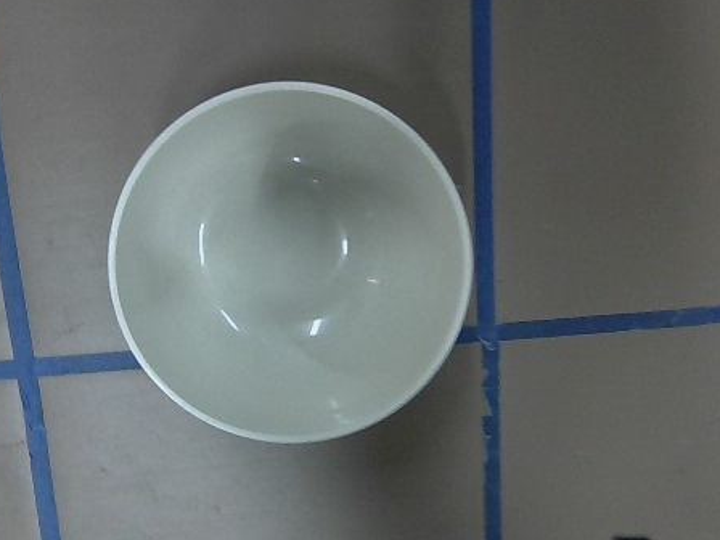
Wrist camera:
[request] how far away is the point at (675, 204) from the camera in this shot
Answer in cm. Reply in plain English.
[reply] The camera is separated from the point at (675, 204) by 33.3 cm.
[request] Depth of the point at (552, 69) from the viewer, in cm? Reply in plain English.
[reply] The point at (552, 69) is at a depth of 31.8 cm.
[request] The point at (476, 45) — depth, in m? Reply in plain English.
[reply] Seen from the camera, the point at (476, 45) lies at a depth of 0.311 m.
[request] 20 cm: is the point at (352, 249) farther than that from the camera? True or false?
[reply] true
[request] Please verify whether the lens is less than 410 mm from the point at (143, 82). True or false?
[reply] true
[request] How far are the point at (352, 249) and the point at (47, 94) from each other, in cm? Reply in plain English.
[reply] Straight-line distance, the point at (352, 249) to the point at (47, 94): 13.3 cm.
